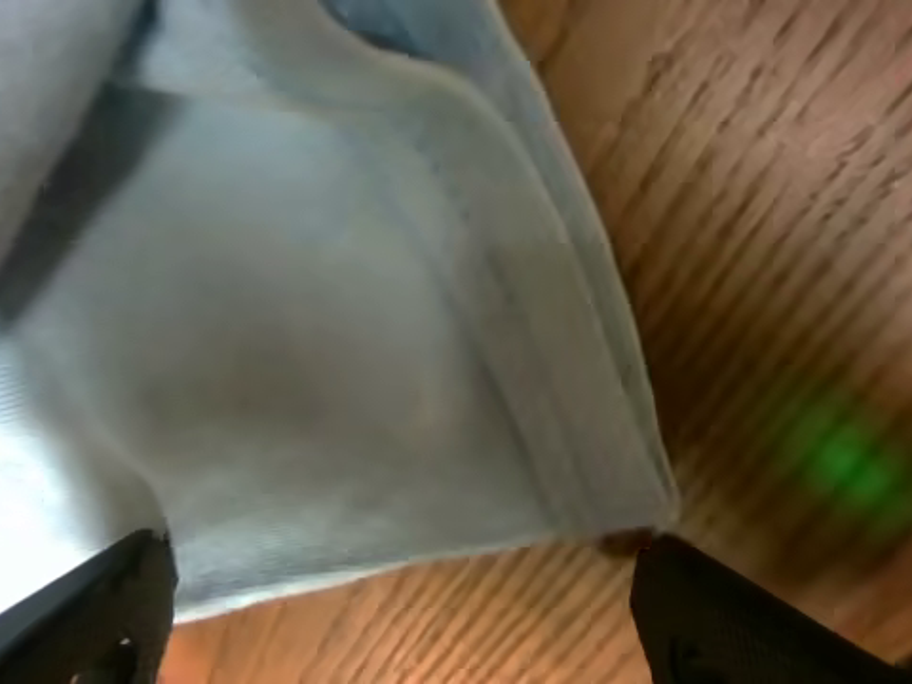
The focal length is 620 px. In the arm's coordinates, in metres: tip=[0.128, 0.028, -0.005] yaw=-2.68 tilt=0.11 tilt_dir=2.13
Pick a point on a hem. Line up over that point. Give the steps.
Hem: pixel (576, 434)
Spot straight below the gripper: (401, 545)
Gap right in the image ≈ 0.025 m
Gap up in the image ≈ 0.022 m
Image right, in the arm's axes = (cos(yaw), sin(yaw)) = (cos(-2.68), sin(-2.68)) = (-0.895, -0.445)
Image up, in the arm's axes = (-sin(yaw), cos(yaw)) = (0.445, -0.895)
Move = gap right * image right + gap up * image up = 0.025 * (-0.895, -0.445) + 0.022 * (0.445, -0.895) = (-0.013, -0.031) m
Target = tip + move = (0.128, 0.028) + (-0.013, -0.031) = (0.115, -0.003) m
Distance to move = sqrt((-0.013)^2 + (-0.031)^2) = 0.034 m
Lined up before the move (within 0.02 m)? 0.034 >= 0.02, so no
